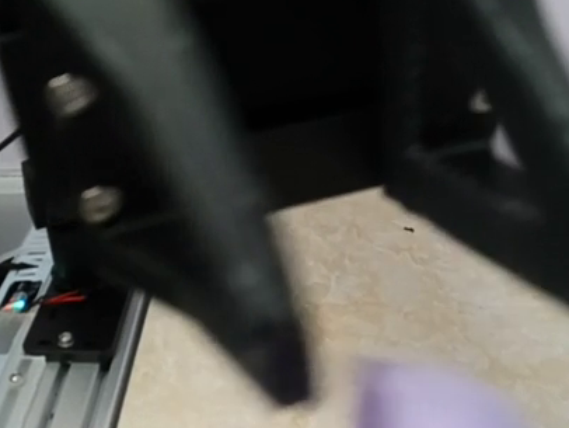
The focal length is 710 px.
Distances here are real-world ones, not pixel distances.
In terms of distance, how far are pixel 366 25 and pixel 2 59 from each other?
0.229 ft

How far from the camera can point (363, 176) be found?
6.03 inches

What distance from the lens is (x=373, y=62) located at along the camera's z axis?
14.4cm

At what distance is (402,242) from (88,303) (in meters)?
0.281

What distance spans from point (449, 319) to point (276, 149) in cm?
43.4

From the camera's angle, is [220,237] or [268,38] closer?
[220,237]

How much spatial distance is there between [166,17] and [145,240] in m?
0.042

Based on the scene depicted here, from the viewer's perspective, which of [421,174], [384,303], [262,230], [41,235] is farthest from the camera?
[41,235]

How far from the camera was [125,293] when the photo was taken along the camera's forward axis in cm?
56.0

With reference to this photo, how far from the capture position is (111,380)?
0.486m

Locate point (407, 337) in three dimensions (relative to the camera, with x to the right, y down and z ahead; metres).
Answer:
(0.092, 0.092, 0.527)

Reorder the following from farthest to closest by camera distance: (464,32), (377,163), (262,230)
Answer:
(377,163), (464,32), (262,230)

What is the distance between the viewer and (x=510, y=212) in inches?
3.95

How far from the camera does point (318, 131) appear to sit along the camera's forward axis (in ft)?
0.469

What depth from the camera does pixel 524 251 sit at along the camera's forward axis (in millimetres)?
98

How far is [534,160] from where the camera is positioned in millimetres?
89

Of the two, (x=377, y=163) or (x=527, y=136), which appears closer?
(x=527, y=136)

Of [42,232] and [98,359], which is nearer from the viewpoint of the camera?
[98,359]

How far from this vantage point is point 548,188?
8.8 centimetres

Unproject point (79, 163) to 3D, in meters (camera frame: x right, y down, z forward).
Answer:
(-0.035, -0.009, 0.120)

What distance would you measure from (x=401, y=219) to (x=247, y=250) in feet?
2.031

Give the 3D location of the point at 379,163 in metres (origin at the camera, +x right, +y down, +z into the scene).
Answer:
(0.020, -0.011, 0.152)
